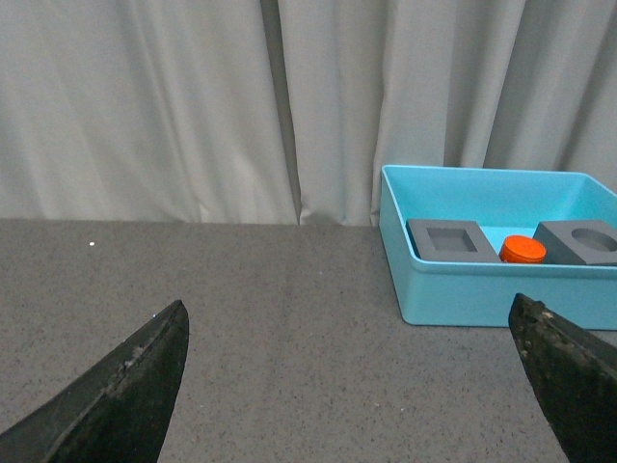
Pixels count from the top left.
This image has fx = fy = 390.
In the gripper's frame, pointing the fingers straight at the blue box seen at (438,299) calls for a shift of 13.3 cm to the right and 20.3 cm down.
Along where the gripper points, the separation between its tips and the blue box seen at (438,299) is 25.2 cm.
